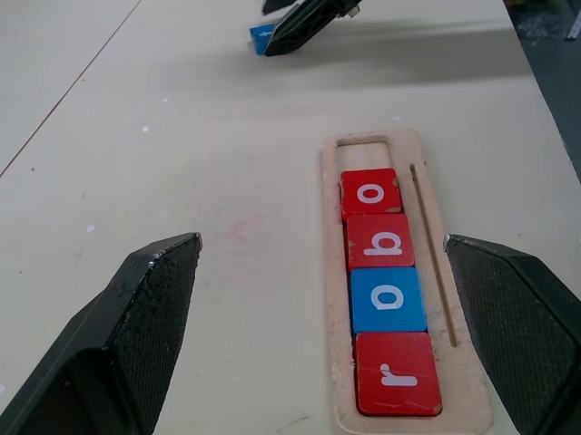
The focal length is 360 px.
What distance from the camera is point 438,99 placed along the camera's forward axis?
24.3 centimetres

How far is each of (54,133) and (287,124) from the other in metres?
0.19

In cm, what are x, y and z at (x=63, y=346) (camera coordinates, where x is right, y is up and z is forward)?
(-3.7, -2.1, 5.8)

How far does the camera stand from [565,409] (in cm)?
6.1

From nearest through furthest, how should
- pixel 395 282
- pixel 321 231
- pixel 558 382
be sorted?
pixel 558 382
pixel 395 282
pixel 321 231

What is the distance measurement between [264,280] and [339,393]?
66 millimetres

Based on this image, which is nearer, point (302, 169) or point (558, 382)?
point (558, 382)

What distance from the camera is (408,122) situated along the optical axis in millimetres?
233

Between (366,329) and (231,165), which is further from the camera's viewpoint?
(231,165)

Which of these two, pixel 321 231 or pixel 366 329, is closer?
pixel 366 329

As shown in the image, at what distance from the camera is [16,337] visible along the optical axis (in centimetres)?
18.2

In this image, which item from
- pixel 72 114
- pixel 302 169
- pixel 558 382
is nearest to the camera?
pixel 558 382

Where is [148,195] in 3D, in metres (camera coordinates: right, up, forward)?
(-0.089, 0.017, 0.228)

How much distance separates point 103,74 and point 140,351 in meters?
0.34

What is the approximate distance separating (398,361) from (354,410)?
0.03 meters

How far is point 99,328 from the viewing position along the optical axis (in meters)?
0.06

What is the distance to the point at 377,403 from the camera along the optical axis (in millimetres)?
135

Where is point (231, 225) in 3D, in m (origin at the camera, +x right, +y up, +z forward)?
(-0.033, -0.002, 0.207)

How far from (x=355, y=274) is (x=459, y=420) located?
0.228 ft

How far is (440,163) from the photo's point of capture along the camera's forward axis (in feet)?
0.69

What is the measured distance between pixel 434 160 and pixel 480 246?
0.455 ft

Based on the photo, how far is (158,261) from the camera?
0.07 m

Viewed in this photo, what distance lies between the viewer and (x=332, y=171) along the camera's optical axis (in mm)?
211
